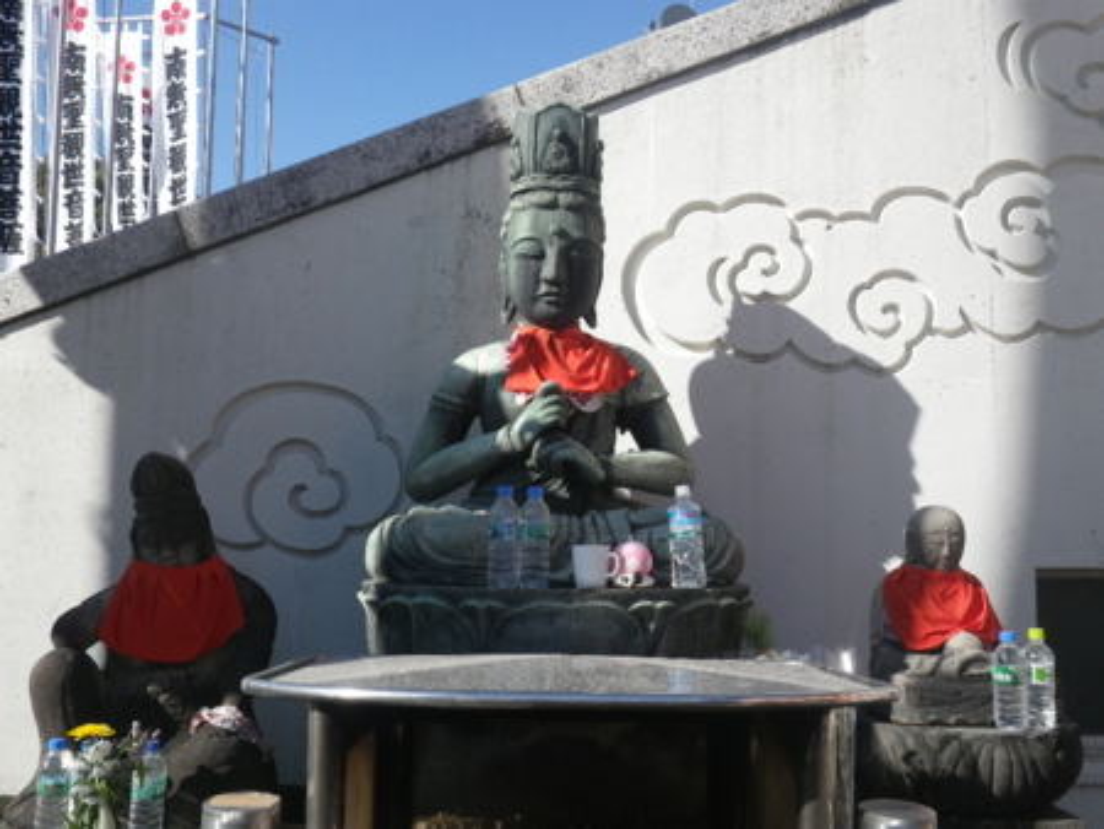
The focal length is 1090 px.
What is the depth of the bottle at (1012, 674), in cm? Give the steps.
Edge pixels: (1007, 629), (1011, 732)
Real span ≈ 21.0 cm
Span in the image = √((1011 - 1007)² + (732 - 629)²) = 103 px
Distance from the camera = focal length × real span / span in the image = 1090 × 21.0 / 103 = 222.2 cm
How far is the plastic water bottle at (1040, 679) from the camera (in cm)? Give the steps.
Edge pixels: (1038, 627), (1042, 731)
Real span ≈ 21.6 cm
Span in the image = √((1042 - 1038)² + (731 - 627)²) = 104 px
Distance from the camera = focal length × real span / span in the image = 1090 × 21.6 / 104 = 226.4 cm
